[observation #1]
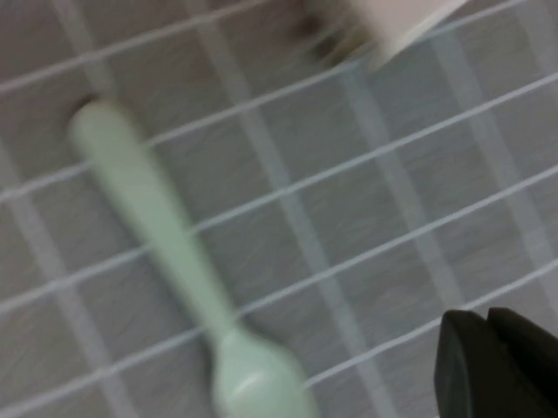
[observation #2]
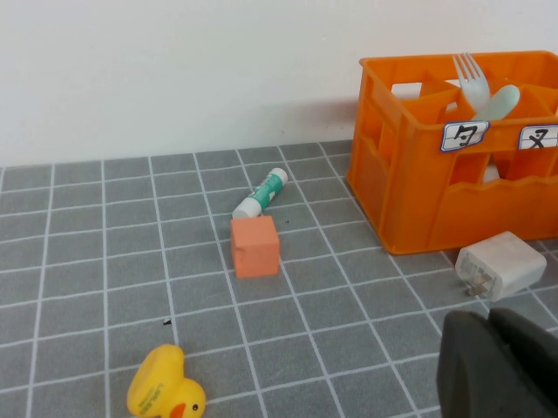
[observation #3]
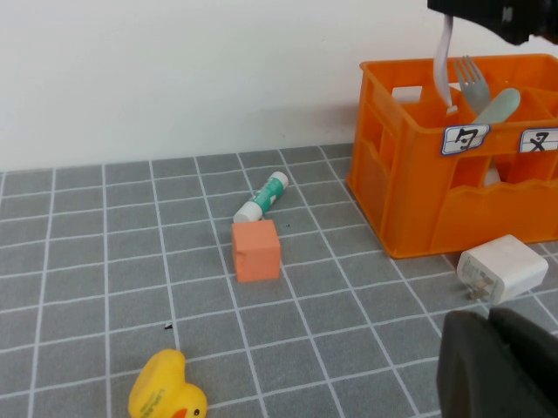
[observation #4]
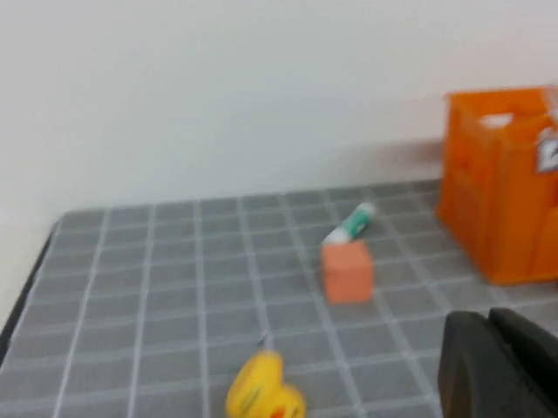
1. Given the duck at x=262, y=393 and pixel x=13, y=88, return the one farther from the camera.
pixel x=13, y=88
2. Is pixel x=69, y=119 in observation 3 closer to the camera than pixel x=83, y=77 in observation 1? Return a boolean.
False
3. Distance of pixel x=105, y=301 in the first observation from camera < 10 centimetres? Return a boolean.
False
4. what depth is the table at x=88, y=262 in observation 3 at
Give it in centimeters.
46.2
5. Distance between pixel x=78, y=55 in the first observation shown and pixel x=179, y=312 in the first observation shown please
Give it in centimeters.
11.3
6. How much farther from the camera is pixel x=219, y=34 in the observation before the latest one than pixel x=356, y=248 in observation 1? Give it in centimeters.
29.7
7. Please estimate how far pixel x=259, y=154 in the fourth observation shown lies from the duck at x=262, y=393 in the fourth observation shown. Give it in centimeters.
33.5
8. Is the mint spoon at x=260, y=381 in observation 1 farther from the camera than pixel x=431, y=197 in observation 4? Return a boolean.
False
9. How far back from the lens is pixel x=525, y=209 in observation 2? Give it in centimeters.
47.7
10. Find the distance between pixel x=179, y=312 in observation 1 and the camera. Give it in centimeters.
21.9
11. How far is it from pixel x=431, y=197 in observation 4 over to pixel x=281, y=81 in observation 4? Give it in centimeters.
21.6
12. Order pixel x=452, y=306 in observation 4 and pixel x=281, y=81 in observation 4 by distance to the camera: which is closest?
pixel x=452, y=306 in observation 4
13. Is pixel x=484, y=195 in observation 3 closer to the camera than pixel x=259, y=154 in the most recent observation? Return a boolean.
True
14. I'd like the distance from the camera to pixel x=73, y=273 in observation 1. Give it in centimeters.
21.2
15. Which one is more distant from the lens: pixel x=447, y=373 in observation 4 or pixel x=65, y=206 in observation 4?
pixel x=65, y=206 in observation 4
